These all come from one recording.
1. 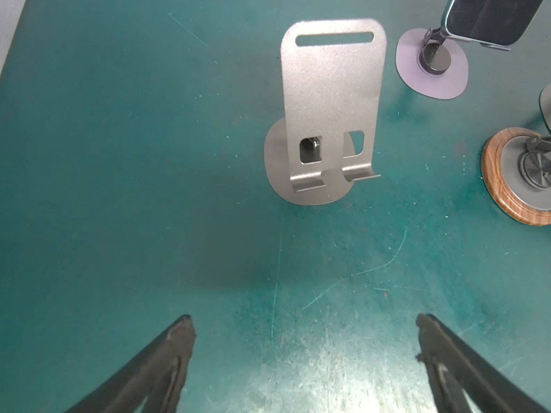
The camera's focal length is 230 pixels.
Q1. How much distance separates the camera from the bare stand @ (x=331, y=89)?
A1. It's 129 millimetres away.

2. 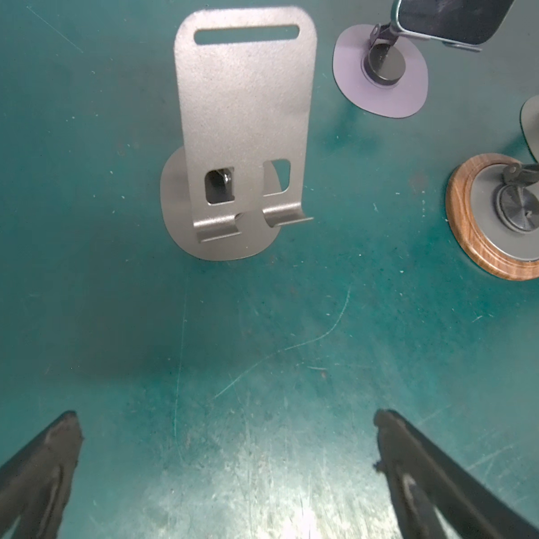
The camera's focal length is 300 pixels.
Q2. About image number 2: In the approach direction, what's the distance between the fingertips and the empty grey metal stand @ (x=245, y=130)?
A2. About 80 millimetres along the axis.

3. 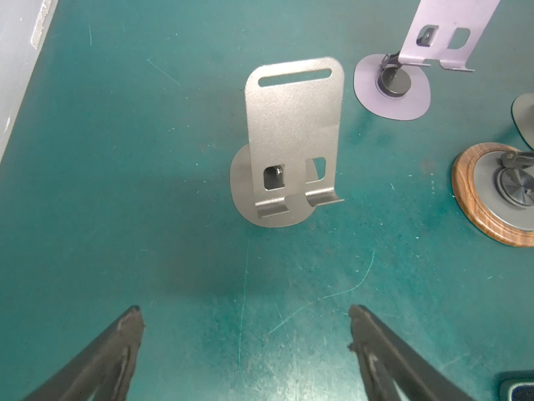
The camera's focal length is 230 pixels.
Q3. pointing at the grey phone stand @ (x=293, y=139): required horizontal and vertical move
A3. The move is 31 millimetres to the right and 54 millimetres up.

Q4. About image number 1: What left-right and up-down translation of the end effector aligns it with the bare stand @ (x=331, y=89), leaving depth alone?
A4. Just 16 millimetres to the right and 81 millimetres up.

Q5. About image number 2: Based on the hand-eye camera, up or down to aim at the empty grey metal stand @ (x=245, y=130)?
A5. Up, toward the empty grey metal stand @ (x=245, y=130).

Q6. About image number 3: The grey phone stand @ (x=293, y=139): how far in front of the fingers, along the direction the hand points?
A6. Around 76 millimetres forward.

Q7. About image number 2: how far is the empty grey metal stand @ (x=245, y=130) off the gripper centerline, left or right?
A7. Roughly 9 millimetres to the right for the empty grey metal stand @ (x=245, y=130).

